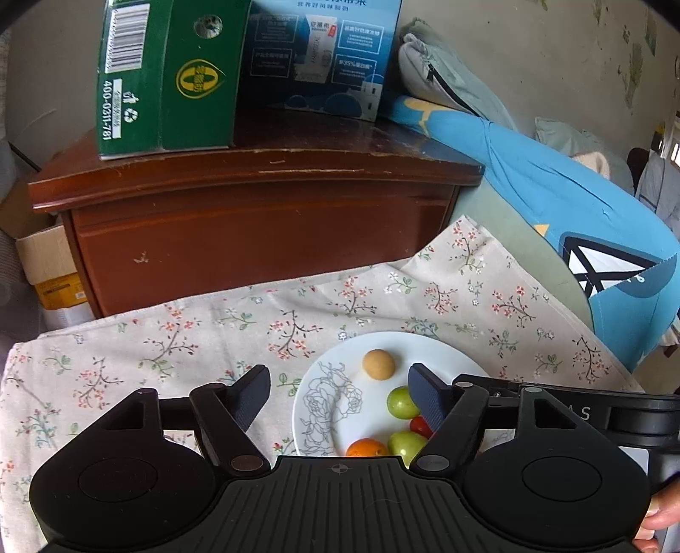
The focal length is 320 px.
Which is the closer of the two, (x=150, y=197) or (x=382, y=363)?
(x=150, y=197)

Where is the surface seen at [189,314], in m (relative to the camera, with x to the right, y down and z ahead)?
(-0.155, 0.021, 0.299)

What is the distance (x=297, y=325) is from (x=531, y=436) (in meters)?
0.270

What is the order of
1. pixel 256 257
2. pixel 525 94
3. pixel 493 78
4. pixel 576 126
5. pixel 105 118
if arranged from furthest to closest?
pixel 576 126 > pixel 525 94 > pixel 493 78 > pixel 256 257 > pixel 105 118

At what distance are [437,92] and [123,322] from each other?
0.510 meters

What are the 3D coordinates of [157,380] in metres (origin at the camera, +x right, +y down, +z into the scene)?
(-0.164, 0.077, 0.242)

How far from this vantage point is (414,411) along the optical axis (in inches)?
9.70

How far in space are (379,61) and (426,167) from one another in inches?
9.41

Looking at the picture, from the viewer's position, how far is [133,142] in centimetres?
18.4

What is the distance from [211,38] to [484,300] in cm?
40.4

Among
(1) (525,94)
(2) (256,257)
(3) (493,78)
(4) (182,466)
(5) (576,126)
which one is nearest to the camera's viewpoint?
(4) (182,466)

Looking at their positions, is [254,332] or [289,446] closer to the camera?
[289,446]

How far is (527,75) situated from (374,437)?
112.0 cm

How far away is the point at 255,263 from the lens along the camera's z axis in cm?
32.6

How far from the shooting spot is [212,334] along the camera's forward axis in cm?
28.9

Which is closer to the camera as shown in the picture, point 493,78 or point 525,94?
point 493,78

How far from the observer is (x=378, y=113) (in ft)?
1.718

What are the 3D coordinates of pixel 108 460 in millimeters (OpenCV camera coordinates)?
(-52, 38, 50)

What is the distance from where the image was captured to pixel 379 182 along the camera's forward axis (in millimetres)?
324

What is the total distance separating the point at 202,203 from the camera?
9.97 inches

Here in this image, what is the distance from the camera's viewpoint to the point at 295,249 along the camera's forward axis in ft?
1.114

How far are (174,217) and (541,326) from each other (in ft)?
1.314

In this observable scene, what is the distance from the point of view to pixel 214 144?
0.706 feet
